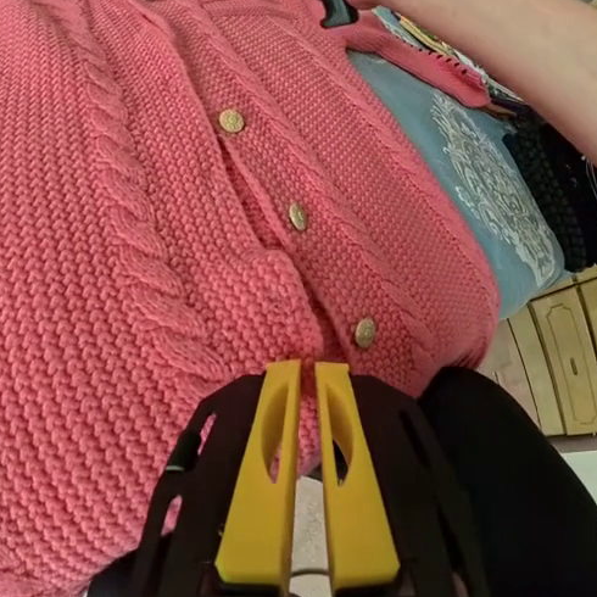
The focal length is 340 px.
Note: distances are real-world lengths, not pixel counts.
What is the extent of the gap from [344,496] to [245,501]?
2.3 cm

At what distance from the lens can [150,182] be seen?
19.1cm

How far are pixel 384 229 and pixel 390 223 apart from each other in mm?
13

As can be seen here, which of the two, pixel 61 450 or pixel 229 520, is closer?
pixel 229 520

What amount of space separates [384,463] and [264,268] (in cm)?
13.0

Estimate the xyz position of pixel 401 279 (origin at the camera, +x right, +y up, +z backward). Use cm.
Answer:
(7.9, 1.6, -26.0)

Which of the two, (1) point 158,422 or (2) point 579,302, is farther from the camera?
(2) point 579,302

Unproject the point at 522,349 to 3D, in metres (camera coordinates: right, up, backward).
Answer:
(1.036, -0.188, -1.381)

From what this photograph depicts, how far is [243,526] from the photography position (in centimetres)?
6.1

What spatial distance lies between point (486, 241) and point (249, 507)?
0.44 meters

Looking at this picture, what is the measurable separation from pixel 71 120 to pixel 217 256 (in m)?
0.14

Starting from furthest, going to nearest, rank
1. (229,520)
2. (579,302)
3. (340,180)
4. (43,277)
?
(579,302), (340,180), (43,277), (229,520)

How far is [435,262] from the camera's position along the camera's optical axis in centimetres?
29.2

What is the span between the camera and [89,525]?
0.10m

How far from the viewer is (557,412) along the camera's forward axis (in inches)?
49.78

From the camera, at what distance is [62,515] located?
99 millimetres

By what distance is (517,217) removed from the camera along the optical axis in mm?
525

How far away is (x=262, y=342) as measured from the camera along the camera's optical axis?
17.6cm

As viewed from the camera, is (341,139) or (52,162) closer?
(52,162)

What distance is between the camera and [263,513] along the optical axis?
0.07 m

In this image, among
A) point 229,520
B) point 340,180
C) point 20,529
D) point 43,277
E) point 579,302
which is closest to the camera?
point 229,520

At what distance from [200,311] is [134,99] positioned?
167 mm

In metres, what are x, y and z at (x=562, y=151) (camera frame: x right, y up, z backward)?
(0.586, 0.372, -0.625)
